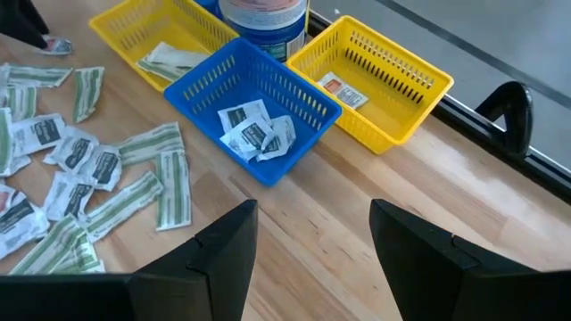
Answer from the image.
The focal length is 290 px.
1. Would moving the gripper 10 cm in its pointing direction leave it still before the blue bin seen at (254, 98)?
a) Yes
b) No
a) Yes
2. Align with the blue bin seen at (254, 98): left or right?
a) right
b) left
b) left
